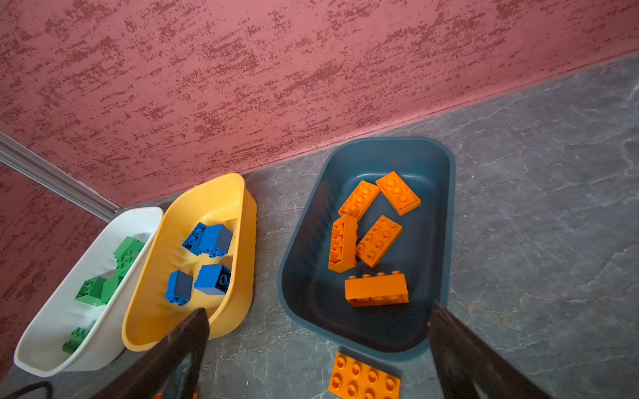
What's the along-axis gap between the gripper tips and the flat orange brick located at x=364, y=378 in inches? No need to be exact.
2 inches.
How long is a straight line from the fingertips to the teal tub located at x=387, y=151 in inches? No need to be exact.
11 inches.
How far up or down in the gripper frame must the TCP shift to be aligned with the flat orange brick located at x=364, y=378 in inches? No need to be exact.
6 inches down.
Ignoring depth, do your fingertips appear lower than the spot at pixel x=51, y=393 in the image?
No.
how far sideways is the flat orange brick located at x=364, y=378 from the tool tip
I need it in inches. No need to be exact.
2 inches right.
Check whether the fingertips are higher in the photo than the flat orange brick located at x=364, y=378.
Yes.
